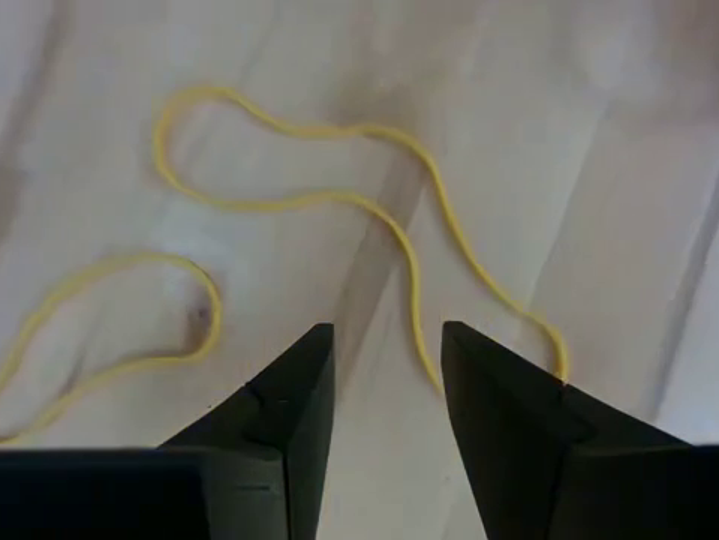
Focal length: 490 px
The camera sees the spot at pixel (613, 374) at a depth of 15.4 cm.
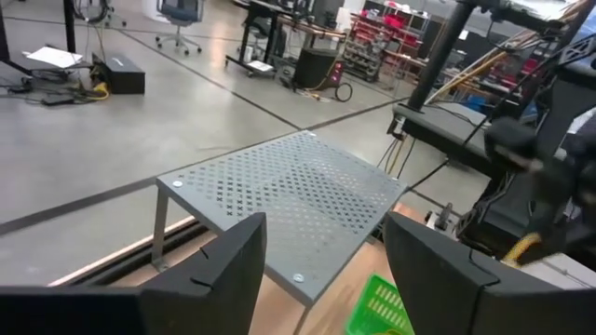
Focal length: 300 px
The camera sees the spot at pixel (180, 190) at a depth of 31.9 cm.
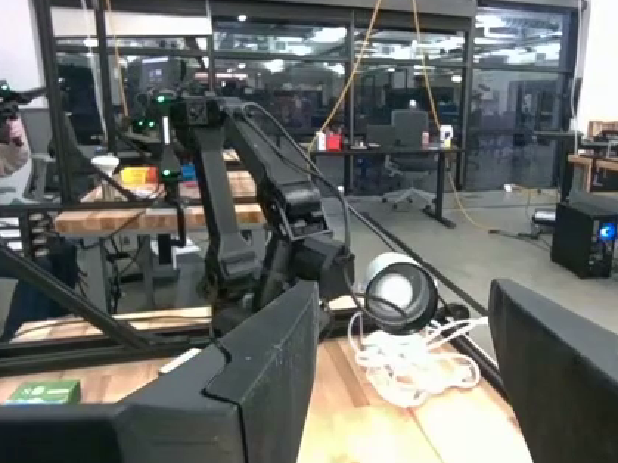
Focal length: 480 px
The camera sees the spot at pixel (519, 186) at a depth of 528.9 cm.
